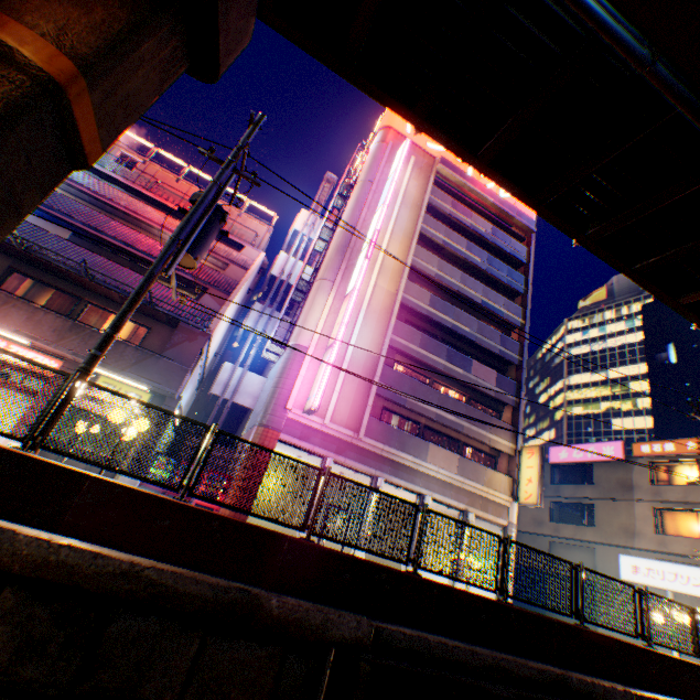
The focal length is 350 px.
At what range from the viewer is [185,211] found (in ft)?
27.6

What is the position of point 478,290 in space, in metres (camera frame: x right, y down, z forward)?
(9.23, -4.25, 25.20)

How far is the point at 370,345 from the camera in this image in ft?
66.1

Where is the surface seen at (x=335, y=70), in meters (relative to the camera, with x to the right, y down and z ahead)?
(-0.29, -5.74, 7.23)

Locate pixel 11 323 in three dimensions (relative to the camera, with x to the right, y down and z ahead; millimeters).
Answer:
(-12462, -975, 12989)

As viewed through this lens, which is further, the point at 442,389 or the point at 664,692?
the point at 442,389

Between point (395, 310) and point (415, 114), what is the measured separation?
46.2 ft

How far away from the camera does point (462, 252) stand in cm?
2578

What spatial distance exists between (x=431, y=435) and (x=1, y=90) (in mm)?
21517

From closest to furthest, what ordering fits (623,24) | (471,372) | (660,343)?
(623,24), (471,372), (660,343)

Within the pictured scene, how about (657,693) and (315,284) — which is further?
(315,284)

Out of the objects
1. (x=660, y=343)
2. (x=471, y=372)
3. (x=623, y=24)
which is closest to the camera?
(x=623, y=24)

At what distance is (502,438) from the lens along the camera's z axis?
21719 millimetres

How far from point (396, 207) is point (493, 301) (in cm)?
960

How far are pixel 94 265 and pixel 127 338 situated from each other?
3412mm

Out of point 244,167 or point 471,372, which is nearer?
point 244,167

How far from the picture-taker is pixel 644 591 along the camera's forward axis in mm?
9117

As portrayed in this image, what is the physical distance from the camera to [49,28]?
4.05 meters

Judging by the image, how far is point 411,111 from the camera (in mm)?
7544

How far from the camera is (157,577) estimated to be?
15.1 feet

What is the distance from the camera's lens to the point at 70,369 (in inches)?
553

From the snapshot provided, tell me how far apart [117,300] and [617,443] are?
3337cm

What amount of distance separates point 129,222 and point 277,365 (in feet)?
41.3
